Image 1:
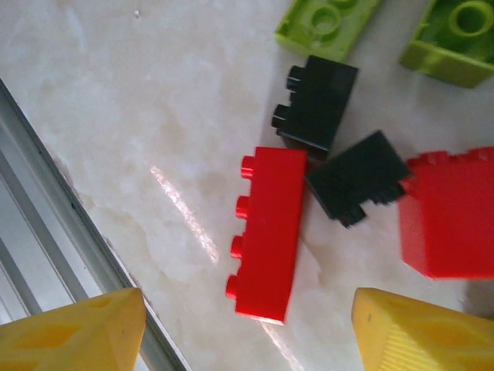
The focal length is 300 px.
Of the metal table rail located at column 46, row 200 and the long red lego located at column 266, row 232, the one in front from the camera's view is the long red lego.
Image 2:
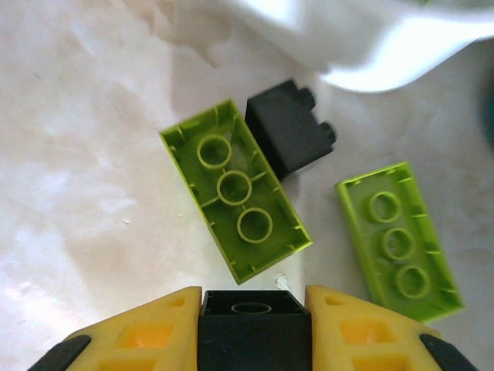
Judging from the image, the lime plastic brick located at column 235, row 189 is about 6 cm long.
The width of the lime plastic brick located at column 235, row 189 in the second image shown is 3 cm.
